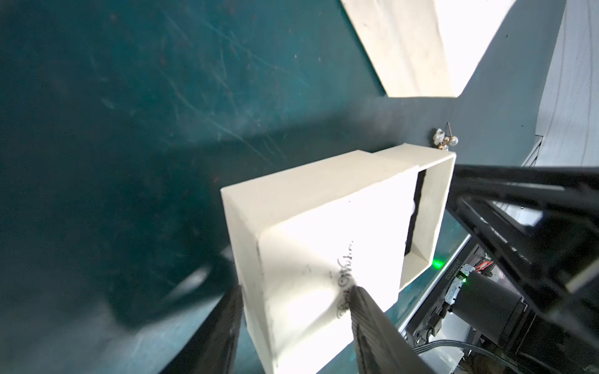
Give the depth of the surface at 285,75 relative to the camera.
roughly 82 mm
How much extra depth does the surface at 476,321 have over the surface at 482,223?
roughly 126 mm
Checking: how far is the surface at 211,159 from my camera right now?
roughly 76 mm
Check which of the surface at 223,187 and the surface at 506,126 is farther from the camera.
the surface at 506,126
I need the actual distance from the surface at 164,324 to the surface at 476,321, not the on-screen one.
roughly 357 mm
